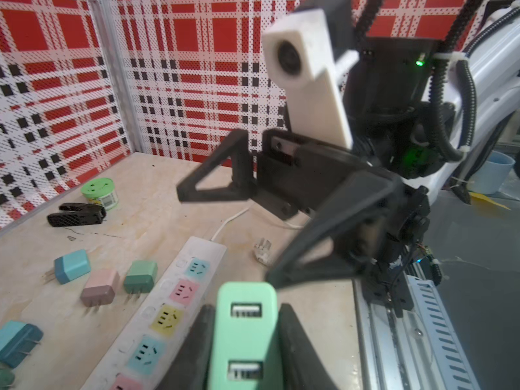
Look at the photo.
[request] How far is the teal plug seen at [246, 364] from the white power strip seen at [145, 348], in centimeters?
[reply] 27.3 cm
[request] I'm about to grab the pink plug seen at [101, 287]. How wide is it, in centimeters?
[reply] About 4.8 cm across.
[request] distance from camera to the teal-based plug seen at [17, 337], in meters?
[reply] The camera is 0.284 m from the teal-based plug seen at [17, 337].
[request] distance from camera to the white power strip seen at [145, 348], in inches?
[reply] 10.8 in.
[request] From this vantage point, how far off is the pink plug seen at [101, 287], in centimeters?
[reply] Its depth is about 34.1 cm.
